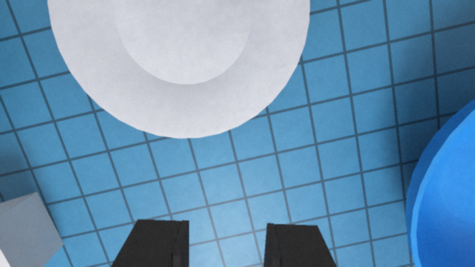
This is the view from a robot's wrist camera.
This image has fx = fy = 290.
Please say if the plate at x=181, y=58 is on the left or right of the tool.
Left
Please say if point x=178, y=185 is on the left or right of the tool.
Left
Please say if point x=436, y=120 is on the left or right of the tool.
Right
